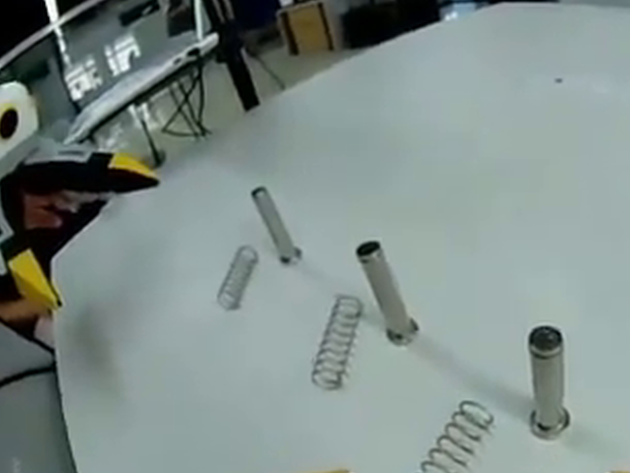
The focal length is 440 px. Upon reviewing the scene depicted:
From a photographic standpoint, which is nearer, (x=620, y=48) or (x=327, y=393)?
(x=327, y=393)

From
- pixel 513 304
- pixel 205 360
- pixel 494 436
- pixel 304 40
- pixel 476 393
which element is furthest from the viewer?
pixel 304 40

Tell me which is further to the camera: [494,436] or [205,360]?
[205,360]

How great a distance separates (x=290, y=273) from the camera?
305mm

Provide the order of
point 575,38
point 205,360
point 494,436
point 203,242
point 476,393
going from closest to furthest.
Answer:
point 494,436, point 476,393, point 205,360, point 203,242, point 575,38

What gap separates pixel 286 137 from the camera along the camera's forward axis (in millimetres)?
559

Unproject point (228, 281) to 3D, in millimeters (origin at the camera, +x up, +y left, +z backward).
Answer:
(-32, 67, -327)

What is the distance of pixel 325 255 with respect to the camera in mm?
306

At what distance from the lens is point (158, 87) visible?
59.3cm

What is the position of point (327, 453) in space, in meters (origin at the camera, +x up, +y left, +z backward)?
(-0.096, -0.001, -0.181)

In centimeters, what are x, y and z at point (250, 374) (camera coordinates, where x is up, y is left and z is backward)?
(-7.6, 4.0, -24.2)

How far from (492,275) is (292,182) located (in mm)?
248

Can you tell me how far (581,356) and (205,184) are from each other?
0.466 m

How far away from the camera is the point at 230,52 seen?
79.5 cm

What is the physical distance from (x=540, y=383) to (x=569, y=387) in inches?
1.59

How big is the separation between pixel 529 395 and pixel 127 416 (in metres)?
0.249

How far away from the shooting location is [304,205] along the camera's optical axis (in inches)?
14.95

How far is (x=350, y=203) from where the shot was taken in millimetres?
352

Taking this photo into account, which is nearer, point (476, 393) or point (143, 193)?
point (476, 393)

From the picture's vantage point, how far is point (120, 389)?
28.5cm

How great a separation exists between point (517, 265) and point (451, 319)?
0.052 metres

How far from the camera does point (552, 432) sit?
142 mm

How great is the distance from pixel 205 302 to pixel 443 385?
0.198 metres
